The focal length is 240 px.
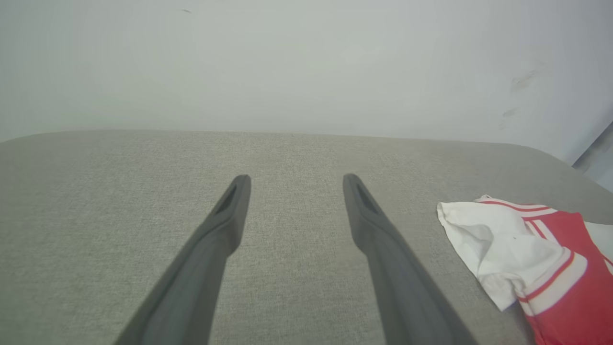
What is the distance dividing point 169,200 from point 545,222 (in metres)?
0.423

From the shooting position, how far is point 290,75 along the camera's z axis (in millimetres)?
505

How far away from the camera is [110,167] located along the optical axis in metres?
0.281

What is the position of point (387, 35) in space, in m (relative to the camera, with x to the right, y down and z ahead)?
(0.176, -0.274, 0.487)

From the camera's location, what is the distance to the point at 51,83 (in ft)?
1.441

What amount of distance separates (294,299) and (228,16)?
47.2 centimetres

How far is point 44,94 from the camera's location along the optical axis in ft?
1.468

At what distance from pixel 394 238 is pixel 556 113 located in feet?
3.275

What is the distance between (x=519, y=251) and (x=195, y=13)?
1.885 feet

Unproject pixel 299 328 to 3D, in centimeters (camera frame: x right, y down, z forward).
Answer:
(-0.4, 11.9, 16.7)

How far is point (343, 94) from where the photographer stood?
548 millimetres

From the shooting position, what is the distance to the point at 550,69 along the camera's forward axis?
1.948 feet

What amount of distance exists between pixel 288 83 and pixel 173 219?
38.1 centimetres

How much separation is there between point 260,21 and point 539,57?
27.86 inches

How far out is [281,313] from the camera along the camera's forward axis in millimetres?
173

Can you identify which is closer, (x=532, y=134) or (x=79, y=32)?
(x=79, y=32)

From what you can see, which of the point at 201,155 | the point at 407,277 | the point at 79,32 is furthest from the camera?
the point at 79,32

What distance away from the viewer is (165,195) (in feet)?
0.824

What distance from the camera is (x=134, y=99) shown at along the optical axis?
48.5 cm

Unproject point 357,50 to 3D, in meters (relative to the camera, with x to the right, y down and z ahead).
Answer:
(0.113, -0.245, 0.496)

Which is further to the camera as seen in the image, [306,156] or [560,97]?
[560,97]

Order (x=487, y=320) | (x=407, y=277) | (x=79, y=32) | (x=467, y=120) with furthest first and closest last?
(x=467, y=120) → (x=79, y=32) → (x=487, y=320) → (x=407, y=277)

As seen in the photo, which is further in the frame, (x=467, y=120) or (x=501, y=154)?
(x=467, y=120)
